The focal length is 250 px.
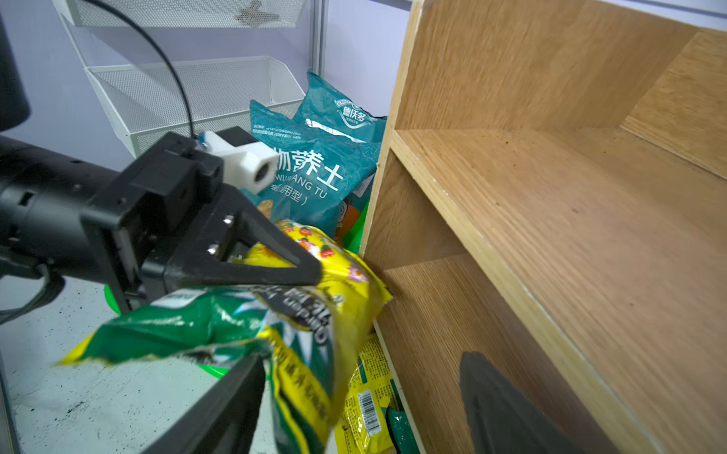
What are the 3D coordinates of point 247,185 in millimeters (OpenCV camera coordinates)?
(-100, -31, 228)

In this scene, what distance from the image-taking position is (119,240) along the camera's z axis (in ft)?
0.38

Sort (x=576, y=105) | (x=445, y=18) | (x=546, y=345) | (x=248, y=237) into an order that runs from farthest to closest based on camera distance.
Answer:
(x=576, y=105) → (x=248, y=237) → (x=445, y=18) → (x=546, y=345)

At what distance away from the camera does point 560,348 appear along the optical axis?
0.08m

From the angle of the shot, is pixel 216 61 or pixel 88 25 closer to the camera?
pixel 88 25

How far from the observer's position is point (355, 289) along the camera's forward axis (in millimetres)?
166

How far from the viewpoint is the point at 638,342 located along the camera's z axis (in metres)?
0.08

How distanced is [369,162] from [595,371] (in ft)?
1.00

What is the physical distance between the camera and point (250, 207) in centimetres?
17.1

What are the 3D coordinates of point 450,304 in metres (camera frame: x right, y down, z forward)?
(0.095, 0.080, 0.265)

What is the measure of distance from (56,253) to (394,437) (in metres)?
0.31

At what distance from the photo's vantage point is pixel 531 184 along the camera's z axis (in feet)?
0.48

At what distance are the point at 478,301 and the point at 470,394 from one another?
20.4 centimetres

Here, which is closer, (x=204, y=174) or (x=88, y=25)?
(x=204, y=174)

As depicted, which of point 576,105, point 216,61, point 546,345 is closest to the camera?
point 546,345

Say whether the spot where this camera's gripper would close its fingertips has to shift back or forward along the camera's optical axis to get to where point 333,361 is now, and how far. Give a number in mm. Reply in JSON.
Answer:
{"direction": "forward", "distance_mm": 31}

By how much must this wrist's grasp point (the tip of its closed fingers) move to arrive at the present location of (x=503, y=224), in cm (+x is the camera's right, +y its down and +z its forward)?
(6.5, -5.0, 2.1)

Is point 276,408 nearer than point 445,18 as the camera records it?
Yes

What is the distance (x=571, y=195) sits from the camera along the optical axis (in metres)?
0.14

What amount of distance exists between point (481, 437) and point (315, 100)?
47.9 cm

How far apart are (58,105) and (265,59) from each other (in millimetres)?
369

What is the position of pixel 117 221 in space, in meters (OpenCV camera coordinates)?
(-0.104, -0.001, 0.109)

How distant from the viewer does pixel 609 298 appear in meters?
0.10

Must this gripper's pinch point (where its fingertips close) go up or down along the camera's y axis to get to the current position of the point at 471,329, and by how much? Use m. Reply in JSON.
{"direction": "down", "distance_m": 0.047}

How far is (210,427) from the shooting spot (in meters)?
0.07

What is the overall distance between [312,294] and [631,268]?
0.15 meters

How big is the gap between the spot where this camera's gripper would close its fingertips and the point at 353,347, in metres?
0.05
